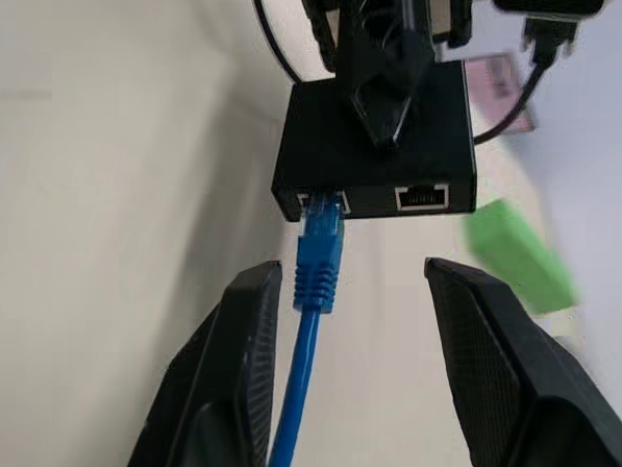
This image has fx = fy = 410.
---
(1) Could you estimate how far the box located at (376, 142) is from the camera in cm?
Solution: About 12.5 centimetres.
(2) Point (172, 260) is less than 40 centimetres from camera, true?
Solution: Yes.
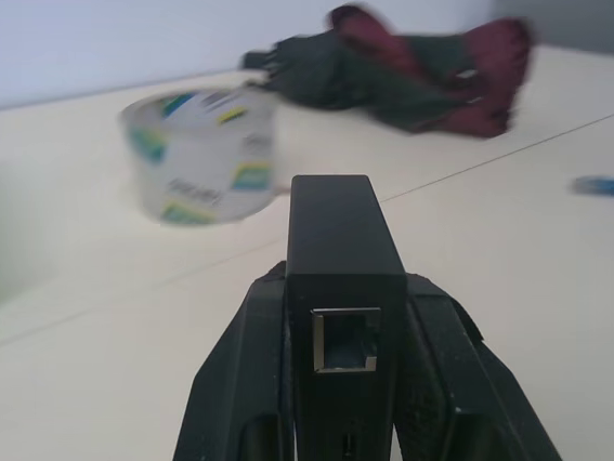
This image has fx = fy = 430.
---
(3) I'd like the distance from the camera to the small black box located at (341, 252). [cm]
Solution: About 7.5 centimetres.
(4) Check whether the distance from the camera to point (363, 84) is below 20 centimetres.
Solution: No.
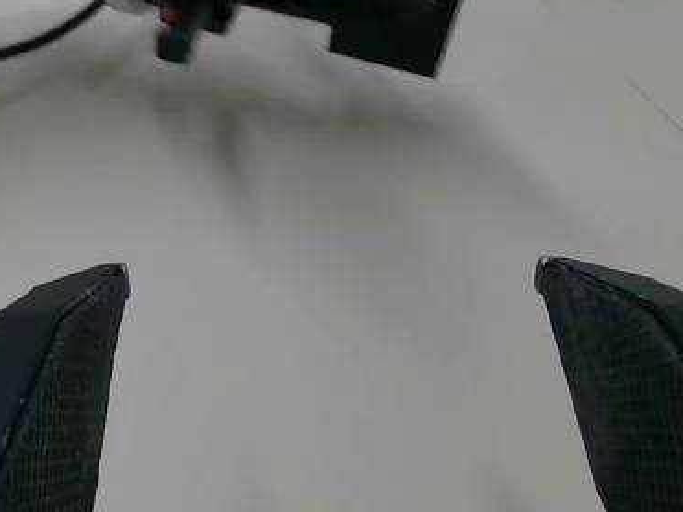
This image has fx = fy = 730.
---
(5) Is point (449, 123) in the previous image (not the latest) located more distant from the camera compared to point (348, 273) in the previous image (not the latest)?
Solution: Yes.
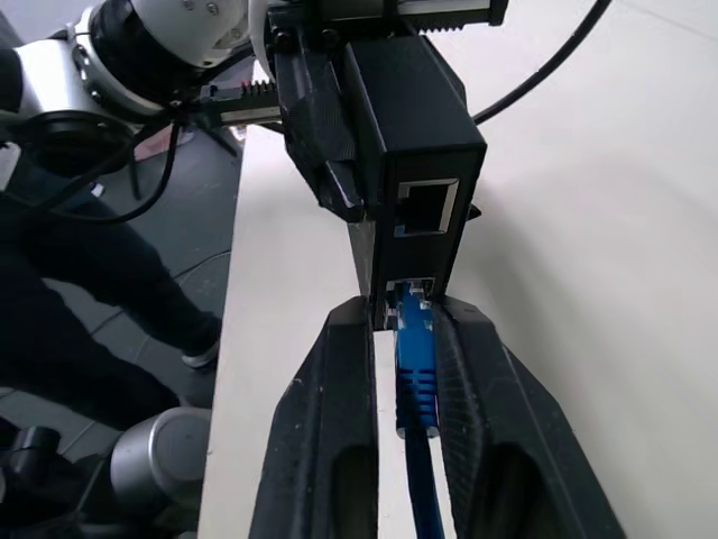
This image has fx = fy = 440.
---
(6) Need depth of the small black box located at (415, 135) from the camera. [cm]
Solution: About 8.0 centimetres.
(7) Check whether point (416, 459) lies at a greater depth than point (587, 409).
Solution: No.
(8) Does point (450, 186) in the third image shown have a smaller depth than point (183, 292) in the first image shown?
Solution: No.
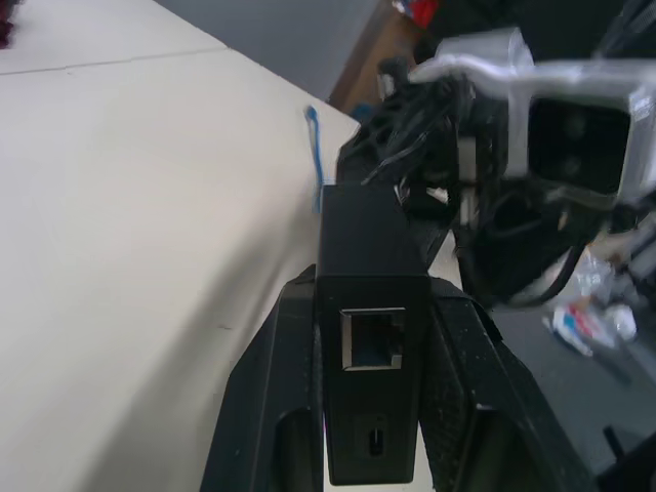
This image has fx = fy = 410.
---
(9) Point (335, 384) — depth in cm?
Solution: About 7.7 centimetres.
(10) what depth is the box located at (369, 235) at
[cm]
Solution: About 8.5 centimetres.
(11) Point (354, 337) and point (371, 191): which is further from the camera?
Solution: Point (371, 191).
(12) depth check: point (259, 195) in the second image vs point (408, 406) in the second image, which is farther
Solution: Point (259, 195) in the second image.
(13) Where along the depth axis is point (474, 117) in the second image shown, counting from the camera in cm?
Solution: About 40.8 centimetres.
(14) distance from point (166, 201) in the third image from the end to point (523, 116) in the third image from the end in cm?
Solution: About 15.9 centimetres.
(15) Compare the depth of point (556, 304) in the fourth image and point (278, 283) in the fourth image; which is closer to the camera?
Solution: Point (556, 304) in the fourth image.
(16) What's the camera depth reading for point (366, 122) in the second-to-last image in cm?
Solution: About 8.4 centimetres.
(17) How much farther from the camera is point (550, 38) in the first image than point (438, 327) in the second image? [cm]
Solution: 9.6 centimetres.
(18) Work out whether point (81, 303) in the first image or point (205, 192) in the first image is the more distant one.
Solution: Point (205, 192) in the first image.
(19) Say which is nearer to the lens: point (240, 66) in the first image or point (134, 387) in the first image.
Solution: Point (134, 387) in the first image.
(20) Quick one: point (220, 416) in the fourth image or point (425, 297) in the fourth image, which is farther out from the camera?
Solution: Point (220, 416) in the fourth image.
